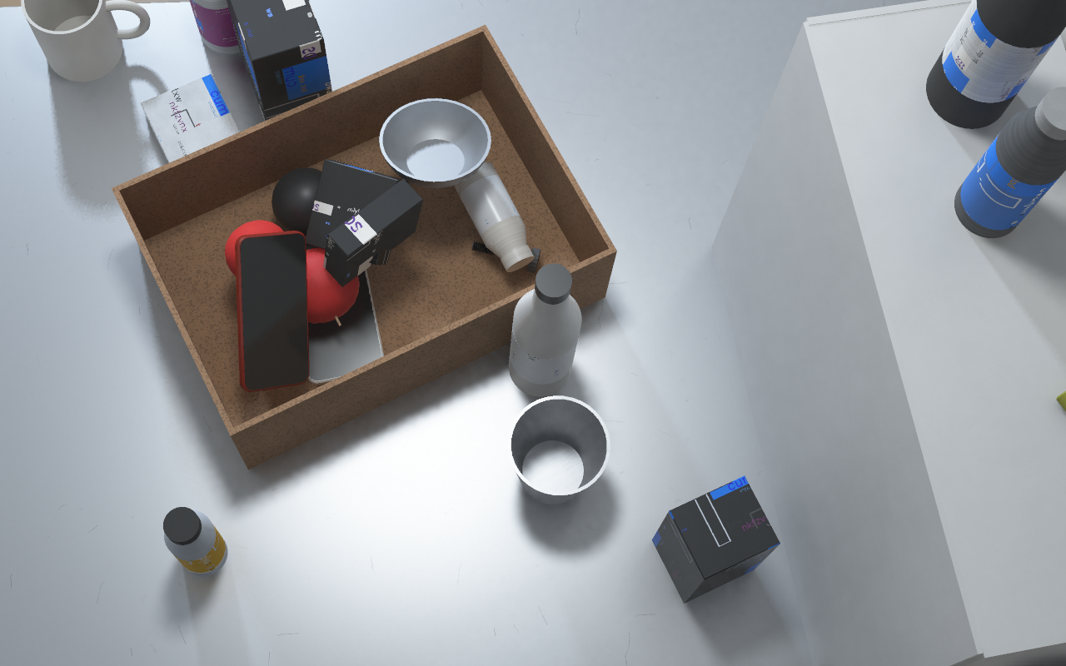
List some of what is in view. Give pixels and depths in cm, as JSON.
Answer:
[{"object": "box", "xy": [281, 52], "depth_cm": 139.3}]

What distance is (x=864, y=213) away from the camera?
1.077m

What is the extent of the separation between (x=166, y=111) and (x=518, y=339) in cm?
44.8

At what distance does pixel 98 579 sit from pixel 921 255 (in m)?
0.789

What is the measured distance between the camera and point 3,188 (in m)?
1.516

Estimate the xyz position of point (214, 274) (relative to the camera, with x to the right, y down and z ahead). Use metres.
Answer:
(-0.309, -0.057, 1.493)

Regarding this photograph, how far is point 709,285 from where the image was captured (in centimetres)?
151.7

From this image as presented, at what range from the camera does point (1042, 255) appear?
1073 millimetres

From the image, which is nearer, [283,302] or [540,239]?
[283,302]

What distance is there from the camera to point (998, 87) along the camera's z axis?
3.426ft

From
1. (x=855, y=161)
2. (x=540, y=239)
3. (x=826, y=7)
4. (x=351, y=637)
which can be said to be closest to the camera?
(x=855, y=161)

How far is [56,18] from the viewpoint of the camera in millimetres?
1561

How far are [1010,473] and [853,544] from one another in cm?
21.7

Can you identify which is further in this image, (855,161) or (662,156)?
(662,156)

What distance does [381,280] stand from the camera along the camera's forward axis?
4.918 ft

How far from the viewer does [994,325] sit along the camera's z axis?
3.457 feet

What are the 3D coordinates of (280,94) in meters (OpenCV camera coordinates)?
(-0.240, -0.226, 1.461)

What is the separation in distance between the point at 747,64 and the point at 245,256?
573 millimetres
